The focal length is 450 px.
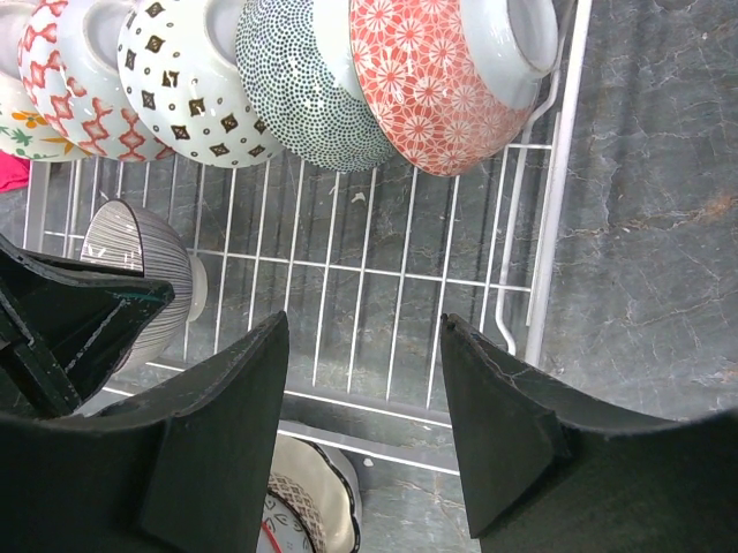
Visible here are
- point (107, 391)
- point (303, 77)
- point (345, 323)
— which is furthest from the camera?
point (107, 391)

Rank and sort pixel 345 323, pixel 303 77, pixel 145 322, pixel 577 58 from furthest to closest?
1. pixel 345 323
2. pixel 145 322
3. pixel 303 77
4. pixel 577 58

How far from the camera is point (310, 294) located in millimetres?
355

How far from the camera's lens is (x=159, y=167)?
0.395m

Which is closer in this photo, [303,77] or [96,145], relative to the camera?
[303,77]

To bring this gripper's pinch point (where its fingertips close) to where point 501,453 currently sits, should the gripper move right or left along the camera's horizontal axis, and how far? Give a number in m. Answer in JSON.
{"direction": "right", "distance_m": 0.027}

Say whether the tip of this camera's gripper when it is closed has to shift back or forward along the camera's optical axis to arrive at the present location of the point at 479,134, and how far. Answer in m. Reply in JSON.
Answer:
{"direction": "forward", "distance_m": 0.058}

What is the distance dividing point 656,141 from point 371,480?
30.9 cm

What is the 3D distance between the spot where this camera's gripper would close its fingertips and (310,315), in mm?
211

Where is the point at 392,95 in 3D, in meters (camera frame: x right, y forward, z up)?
(0.010, 0.198, 0.081)

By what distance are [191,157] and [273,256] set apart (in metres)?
0.113

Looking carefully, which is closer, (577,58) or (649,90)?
(577,58)

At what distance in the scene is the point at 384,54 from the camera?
0.192m

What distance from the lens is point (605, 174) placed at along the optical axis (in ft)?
0.956

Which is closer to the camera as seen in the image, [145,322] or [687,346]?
[145,322]

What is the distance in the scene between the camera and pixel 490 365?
0.098 meters

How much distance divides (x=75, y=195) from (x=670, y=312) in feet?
1.645

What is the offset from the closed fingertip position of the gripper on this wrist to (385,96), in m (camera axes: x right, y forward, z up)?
(0.009, 0.050, 0.098)

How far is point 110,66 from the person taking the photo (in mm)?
254

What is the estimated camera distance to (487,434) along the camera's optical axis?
0.306ft

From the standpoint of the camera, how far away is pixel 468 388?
10.9cm

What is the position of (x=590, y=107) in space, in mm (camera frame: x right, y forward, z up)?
(146, 293, 112)

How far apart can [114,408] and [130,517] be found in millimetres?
24

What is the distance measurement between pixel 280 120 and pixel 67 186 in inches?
12.33

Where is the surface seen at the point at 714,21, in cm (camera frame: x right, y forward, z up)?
(21.0, 27.2, 15.6)

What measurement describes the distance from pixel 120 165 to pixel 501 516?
435 millimetres

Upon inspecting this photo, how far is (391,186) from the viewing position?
0.333m
